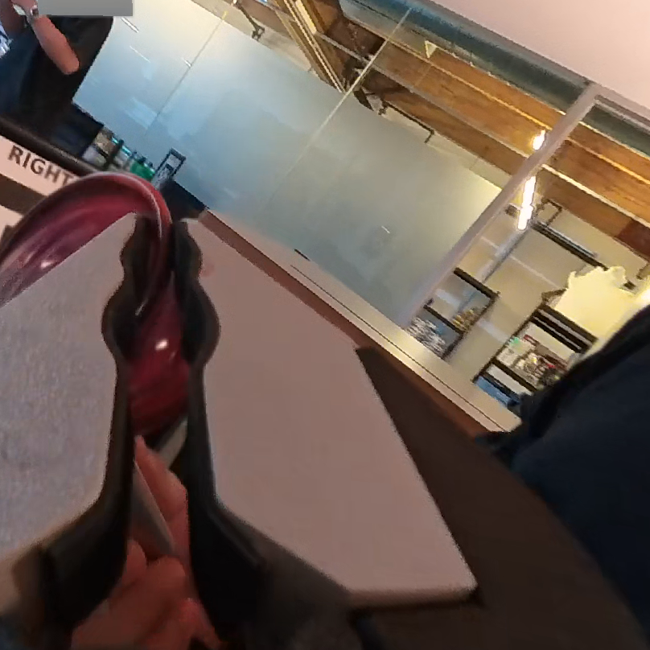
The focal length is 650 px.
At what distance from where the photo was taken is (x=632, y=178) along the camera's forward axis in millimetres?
5130

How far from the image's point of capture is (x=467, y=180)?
132.69 inches

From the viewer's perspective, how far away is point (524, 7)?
3.27 metres

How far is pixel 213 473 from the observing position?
7.5 centimetres

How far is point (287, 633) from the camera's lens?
73 mm

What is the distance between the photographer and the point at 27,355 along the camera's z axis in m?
0.09

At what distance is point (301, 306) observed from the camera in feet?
0.35

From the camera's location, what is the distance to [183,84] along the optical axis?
374.4 cm

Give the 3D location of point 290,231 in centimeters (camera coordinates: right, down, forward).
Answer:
(-22.6, -51.9, 355.7)

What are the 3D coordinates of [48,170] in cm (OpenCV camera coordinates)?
(-36.8, -20.5, 78.6)

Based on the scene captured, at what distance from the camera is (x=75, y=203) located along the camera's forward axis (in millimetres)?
142

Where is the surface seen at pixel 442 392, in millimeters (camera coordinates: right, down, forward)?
(171, 106, 1153)
